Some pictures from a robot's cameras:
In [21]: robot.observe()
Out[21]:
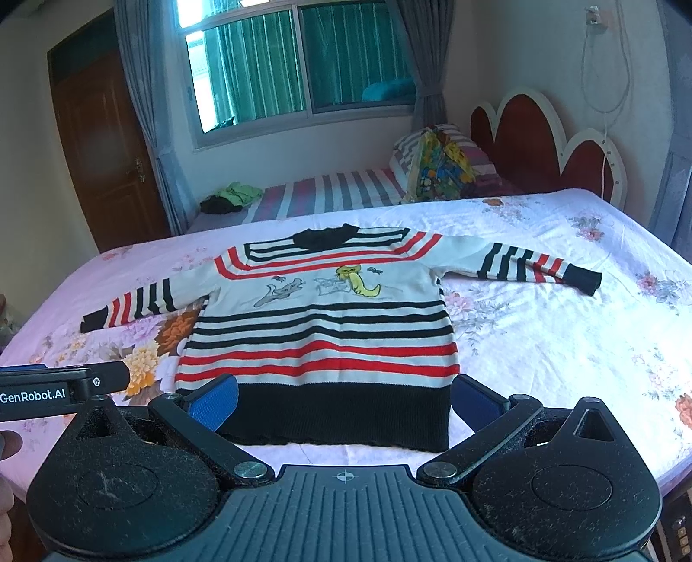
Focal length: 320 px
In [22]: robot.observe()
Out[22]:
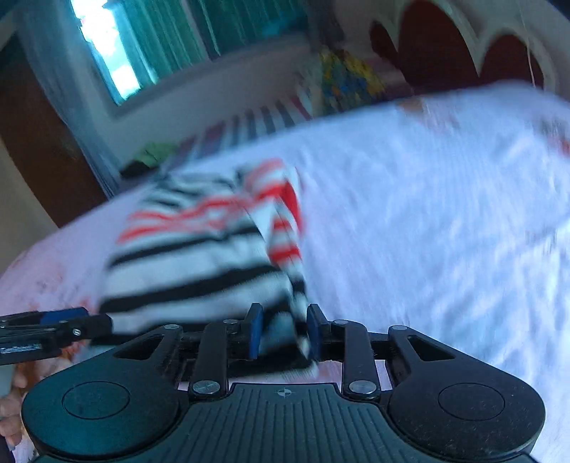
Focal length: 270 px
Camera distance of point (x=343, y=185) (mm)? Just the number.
313

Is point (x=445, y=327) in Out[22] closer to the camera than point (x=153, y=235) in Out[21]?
Yes.

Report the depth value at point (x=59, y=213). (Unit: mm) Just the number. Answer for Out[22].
1847

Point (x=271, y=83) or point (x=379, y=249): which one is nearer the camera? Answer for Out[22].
point (x=379, y=249)

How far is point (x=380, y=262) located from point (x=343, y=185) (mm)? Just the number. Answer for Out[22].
130

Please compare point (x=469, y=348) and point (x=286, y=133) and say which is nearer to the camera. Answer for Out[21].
point (x=469, y=348)

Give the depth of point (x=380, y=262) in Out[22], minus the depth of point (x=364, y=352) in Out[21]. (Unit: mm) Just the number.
-219

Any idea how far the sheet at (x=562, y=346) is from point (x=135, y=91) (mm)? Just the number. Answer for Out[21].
2424

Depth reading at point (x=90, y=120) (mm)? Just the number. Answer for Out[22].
1389

